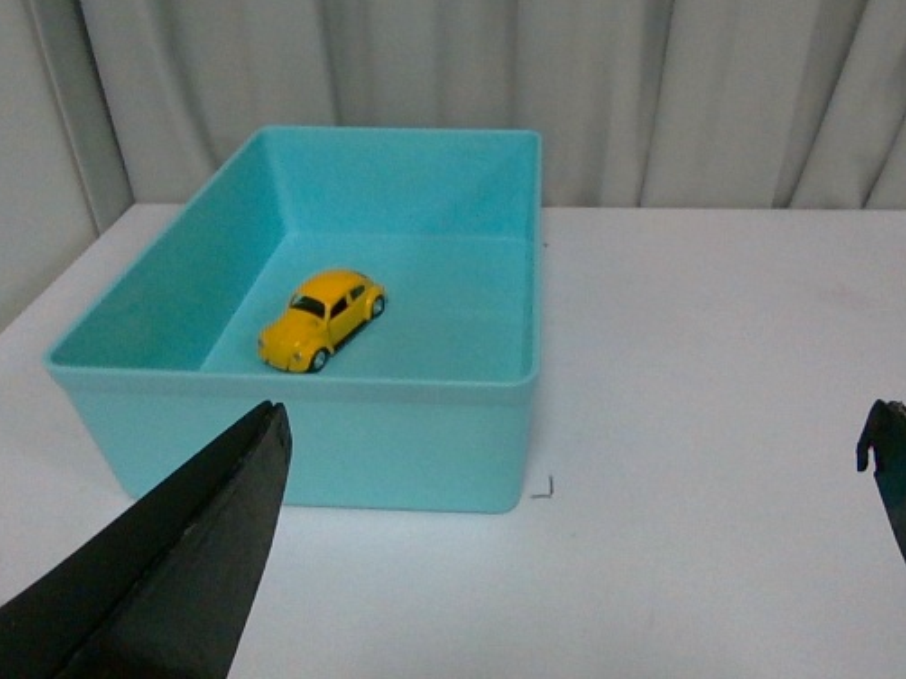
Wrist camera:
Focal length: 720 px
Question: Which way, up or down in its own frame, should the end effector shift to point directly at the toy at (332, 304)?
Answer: down

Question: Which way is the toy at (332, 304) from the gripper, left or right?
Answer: left

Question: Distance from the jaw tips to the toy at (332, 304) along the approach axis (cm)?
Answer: 32.9 cm

